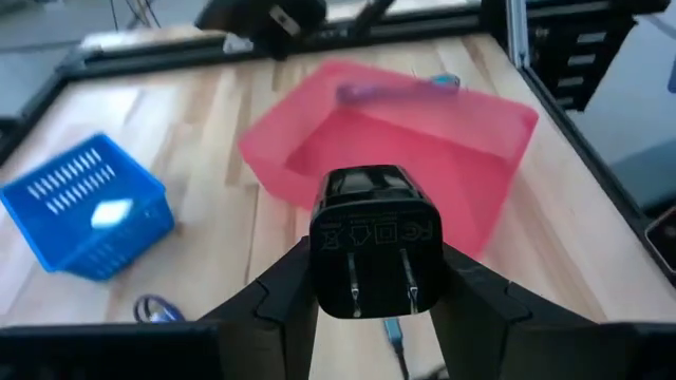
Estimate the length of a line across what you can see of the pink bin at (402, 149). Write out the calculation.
True size ≈ 27.5 cm
Opposite edges: (266, 113), (511, 183)
Size in the image = √((511 − 266)² + (183 − 113)²) = 255 px
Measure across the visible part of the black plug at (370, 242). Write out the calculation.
True size ≈ 3.2 cm
Opposite edges: (310, 242), (442, 242)
Size in the image = 442 − 310 = 132 px
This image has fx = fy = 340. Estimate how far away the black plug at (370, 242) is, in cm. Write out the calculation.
Distance from the camera = focal length × true size ÷ size in the image = 340 × 3.2 ÷ 132 = 8.2 cm
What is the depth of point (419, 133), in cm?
42.7
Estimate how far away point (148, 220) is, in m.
0.331
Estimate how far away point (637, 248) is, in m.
0.303
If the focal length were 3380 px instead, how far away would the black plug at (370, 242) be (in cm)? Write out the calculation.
Distance from the camera = focal length × true size ÷ size in the image = 3380 × 3.2 ÷ 132 = 81.9 cm
